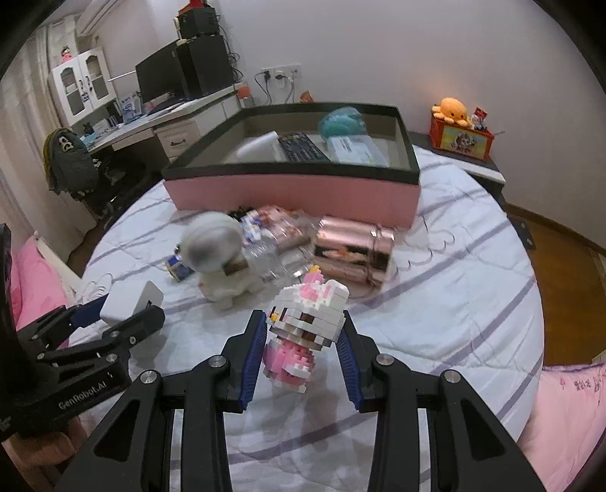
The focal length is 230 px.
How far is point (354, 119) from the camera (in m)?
0.284
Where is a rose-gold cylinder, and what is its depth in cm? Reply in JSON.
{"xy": [350, 250], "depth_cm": 15.1}
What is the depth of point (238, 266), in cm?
15.7
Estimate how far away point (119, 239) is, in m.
0.255
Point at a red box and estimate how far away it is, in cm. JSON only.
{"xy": [449, 137], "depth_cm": 84.5}
